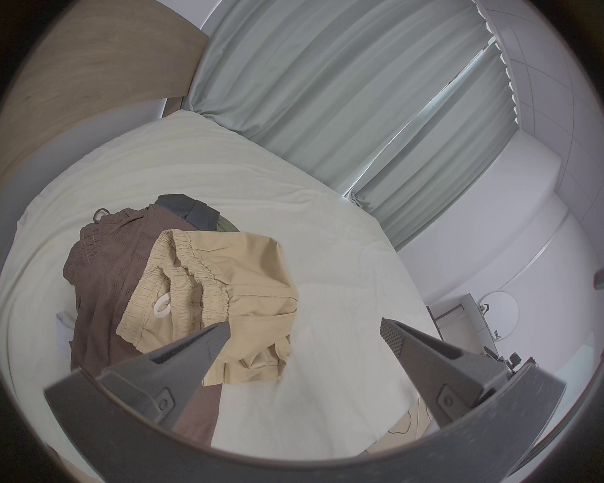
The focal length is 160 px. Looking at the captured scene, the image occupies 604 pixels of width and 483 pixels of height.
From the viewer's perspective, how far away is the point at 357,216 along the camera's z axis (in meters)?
1.279

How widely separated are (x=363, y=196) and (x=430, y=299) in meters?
1.737

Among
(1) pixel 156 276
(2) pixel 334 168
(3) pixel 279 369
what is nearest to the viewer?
(1) pixel 156 276

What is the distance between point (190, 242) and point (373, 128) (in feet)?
4.459

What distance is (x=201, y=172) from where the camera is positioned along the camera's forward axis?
1.506ft

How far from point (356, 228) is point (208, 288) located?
39.91 inches

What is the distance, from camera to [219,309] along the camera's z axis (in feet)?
0.522

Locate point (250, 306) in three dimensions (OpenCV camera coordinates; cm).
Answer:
(-6.3, 7.8, 18.5)

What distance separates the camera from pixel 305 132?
101.2 cm

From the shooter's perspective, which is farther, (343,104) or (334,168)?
(334,168)

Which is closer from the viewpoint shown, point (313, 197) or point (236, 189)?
point (236, 189)

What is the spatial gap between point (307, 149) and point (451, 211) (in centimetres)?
200.8

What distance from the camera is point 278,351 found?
0.814 ft

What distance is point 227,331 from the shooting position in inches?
3.58

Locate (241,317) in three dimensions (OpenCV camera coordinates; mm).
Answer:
(-72, 89, 176)

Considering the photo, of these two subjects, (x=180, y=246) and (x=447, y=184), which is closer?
(x=180, y=246)

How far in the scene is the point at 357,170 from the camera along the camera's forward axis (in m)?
1.282

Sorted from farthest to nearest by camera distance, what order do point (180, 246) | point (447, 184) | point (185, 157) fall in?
point (447, 184)
point (185, 157)
point (180, 246)

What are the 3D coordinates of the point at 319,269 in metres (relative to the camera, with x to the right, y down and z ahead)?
(0.057, 0.090, 0.524)

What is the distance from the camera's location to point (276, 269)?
29.9 centimetres

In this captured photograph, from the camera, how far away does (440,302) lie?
1860 millimetres

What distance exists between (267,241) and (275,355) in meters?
0.221

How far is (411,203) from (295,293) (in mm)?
1901
